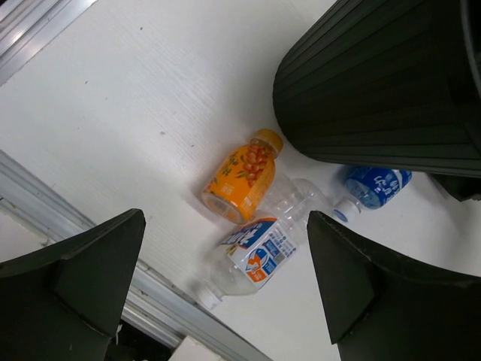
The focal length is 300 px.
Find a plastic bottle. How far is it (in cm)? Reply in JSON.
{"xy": [252, 252], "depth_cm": 34.1}
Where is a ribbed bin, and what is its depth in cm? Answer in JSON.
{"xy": [376, 89], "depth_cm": 21.6}
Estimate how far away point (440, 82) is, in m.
0.165
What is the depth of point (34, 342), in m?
0.073
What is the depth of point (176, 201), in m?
0.374
